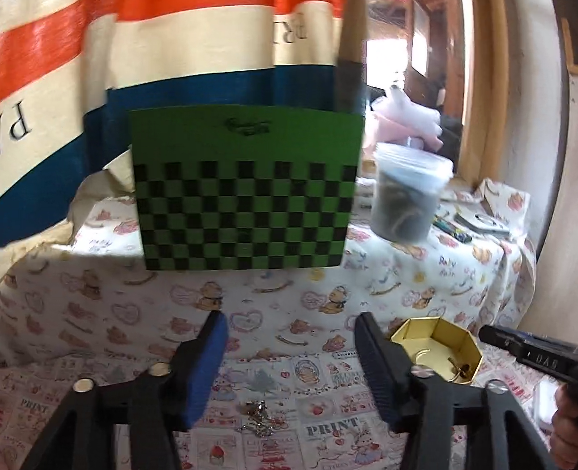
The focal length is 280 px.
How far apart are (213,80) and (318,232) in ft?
0.643

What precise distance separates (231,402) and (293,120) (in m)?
0.268

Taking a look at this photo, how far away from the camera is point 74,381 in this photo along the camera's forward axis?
0.711 feet

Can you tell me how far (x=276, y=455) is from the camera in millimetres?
191

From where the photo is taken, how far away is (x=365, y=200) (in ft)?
1.209

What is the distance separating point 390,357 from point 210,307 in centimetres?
21.7

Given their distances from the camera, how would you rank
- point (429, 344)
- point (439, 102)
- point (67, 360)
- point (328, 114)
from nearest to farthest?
point (328, 114) < point (67, 360) < point (429, 344) < point (439, 102)

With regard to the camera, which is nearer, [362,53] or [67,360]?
[362,53]

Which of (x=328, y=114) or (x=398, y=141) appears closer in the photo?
(x=328, y=114)

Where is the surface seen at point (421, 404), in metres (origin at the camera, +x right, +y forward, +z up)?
(0.037, 0.058, -0.046)

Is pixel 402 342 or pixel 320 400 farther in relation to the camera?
pixel 402 342

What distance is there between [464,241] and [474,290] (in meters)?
0.079

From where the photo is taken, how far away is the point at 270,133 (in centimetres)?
18.1

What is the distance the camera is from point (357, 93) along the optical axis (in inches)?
9.08

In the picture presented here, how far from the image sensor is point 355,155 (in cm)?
20.0

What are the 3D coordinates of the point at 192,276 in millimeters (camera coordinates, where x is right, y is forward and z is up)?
(-90, 244, -38)

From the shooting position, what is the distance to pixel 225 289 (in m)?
0.258

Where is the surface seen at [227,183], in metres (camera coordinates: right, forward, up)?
(-0.044, 0.192, 0.037)

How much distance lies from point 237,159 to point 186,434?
246 mm

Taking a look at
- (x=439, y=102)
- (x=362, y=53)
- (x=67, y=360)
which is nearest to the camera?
(x=362, y=53)

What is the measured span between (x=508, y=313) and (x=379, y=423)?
0.370m

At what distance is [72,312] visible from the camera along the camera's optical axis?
0.233 m

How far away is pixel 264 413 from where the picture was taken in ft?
0.770
